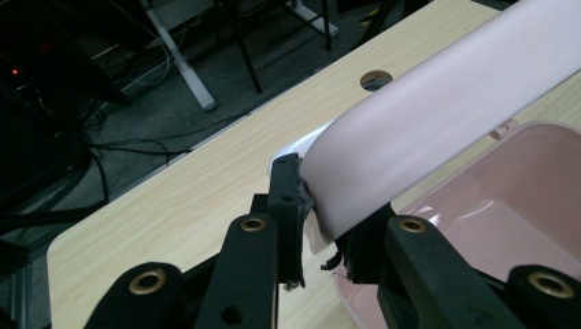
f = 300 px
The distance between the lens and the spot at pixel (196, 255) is 0.370 meters.
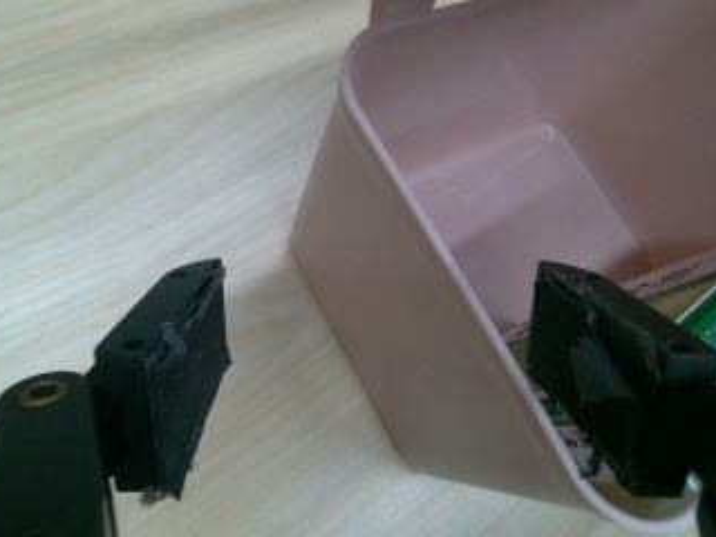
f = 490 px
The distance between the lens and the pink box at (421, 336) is 0.155 meters.
